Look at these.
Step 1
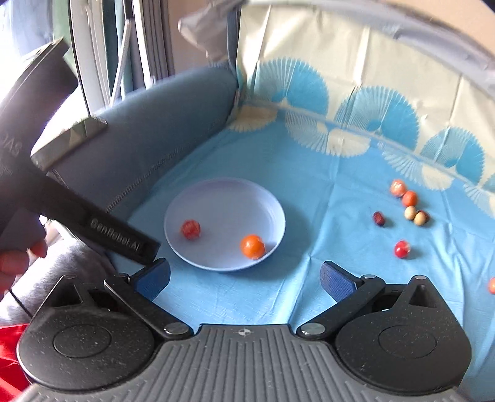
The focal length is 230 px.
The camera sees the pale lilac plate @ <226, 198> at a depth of 17 inches.
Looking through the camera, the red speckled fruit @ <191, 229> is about 14 inches away.
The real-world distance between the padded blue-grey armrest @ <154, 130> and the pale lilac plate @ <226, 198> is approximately 8 inches.
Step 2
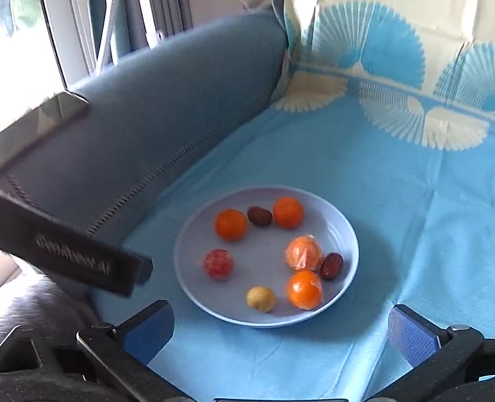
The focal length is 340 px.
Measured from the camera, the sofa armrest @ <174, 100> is 19 inches away.
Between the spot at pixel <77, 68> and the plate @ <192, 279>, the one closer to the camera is the plate @ <192, 279>.
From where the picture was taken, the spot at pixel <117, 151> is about 16 inches away.
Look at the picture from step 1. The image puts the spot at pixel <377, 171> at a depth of 21 inches.
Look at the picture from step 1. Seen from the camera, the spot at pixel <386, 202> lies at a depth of 17 inches.
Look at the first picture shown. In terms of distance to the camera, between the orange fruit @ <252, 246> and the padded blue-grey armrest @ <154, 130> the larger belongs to the padded blue-grey armrest.
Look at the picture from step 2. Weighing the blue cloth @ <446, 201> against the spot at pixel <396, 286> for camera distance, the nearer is the spot at pixel <396, 286>.
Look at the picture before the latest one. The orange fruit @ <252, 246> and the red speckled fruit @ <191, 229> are 4 inches apart.
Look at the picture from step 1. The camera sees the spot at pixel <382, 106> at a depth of 22 inches.
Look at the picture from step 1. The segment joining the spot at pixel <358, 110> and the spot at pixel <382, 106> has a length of 3 inches.
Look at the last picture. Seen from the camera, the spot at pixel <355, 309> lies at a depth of 13 inches.
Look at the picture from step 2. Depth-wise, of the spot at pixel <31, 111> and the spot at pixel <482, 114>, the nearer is the spot at pixel <31, 111>.
